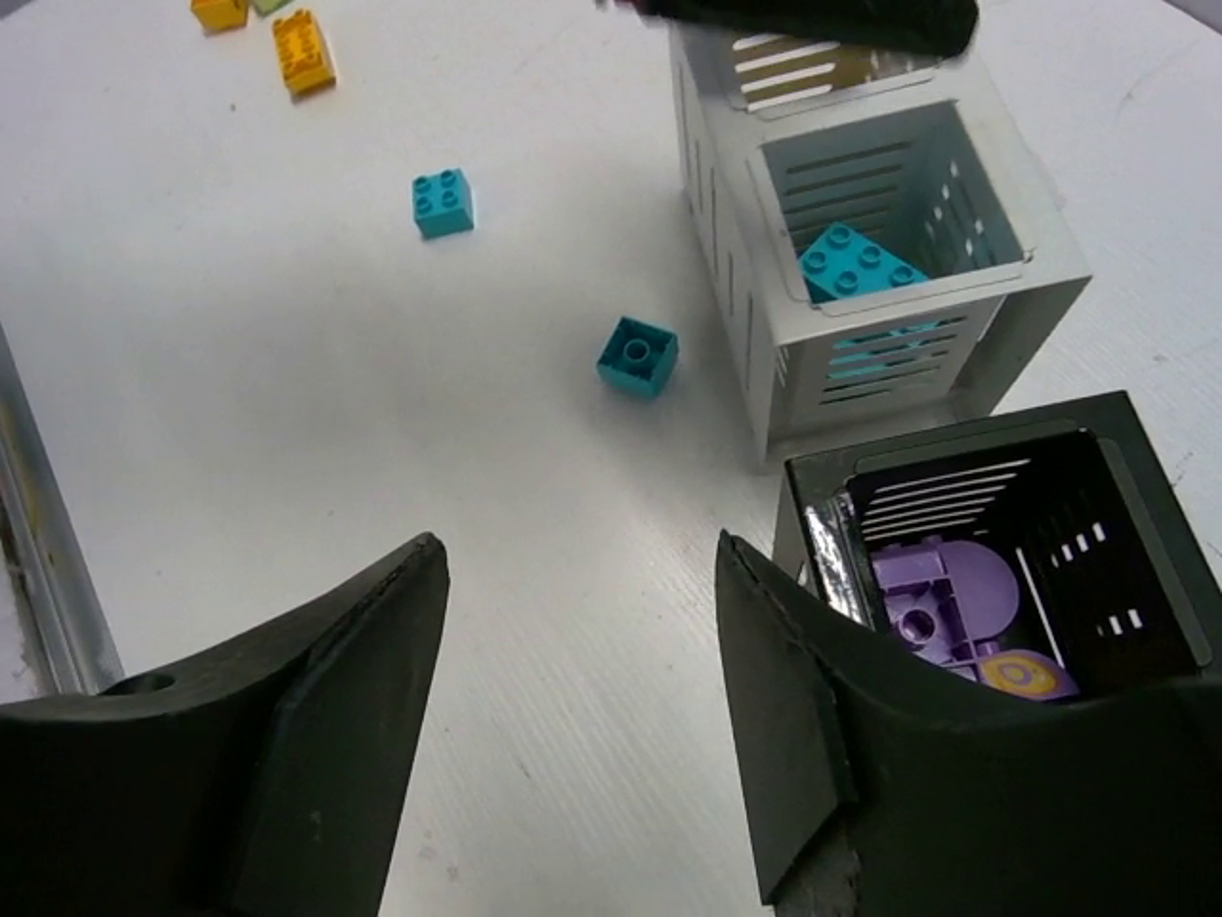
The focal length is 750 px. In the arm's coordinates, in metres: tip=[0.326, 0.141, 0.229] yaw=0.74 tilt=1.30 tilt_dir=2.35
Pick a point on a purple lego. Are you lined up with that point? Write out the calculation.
Purple lego: pixel (951, 597)
Going straight down, the gripper lands at: (664, 691)
Offset right in the picture ~ 0.109 m
Offset up in the picture ~ 0.022 m
Picture right, in the arm's axes = (cos(yaw), sin(yaw)) = (cos(0.74), sin(0.74)) = (0.738, 0.674)
Picture up, in the arm's axes = (-sin(yaw), cos(yaw)) = (-0.674, 0.738)
Move = offset right * picture right + offset up * picture up = 0.109 * (0.738, 0.674) + 0.022 * (-0.674, 0.738) = (0.066, 0.090) m
Goal = tip + move = (0.326, 0.141) + (0.066, 0.090) = (0.392, 0.231) m
Length of the move = sqrt(0.066**2 + 0.090**2) = 0.112 m
Lined up (within 0.02 m)? 0.112 >= 0.02, so no
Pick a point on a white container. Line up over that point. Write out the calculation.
White container: pixel (804, 134)
Going straight down, the gripper lands at: (664, 691)
Offset right in the picture ~ 0.068 m
Offset up in the picture ~ 0.186 m
Picture right, in the arm's axes = (cos(yaw), sin(yaw)) = (cos(0.74), sin(0.74)) = (0.738, 0.674)
Picture up, in the arm's axes = (-sin(yaw), cos(yaw)) = (-0.674, 0.738)
Move = offset right * picture right + offset up * picture up = 0.068 * (0.738, 0.674) + 0.186 * (-0.674, 0.738) = (-0.075, 0.183) m
Goal = tip + move = (0.326, 0.141) + (-0.075, 0.183) = (0.251, 0.324) m
Length of the move = sqrt((-0.075)**2 + 0.183**2) = 0.198 m
Lined up already (within 0.02 m)? 0.198 >= 0.02, so no
